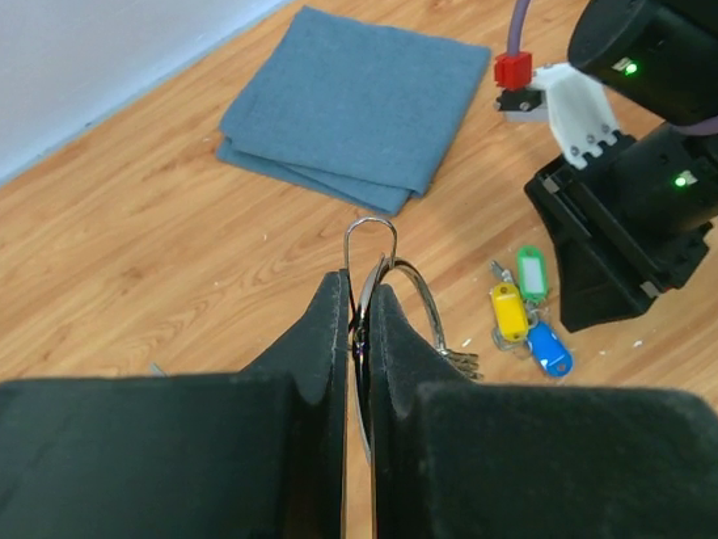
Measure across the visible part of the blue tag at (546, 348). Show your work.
Real size ≈ 4.1 cm
Edges: (531, 328), (566, 373)
Size in the image = √((566 − 531)² + (373 − 328)²) = 57 px
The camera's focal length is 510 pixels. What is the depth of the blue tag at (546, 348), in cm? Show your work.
Distance = focal length × real size ÷ size in the image = 510 × 4.1 ÷ 57 = 36.7 cm
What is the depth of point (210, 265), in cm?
50.8
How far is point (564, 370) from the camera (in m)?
0.374
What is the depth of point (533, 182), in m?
0.306
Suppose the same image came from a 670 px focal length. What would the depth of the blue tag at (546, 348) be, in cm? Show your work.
Distance = focal length × real size ÷ size in the image = 670 × 4.1 ÷ 57 = 48.2 cm
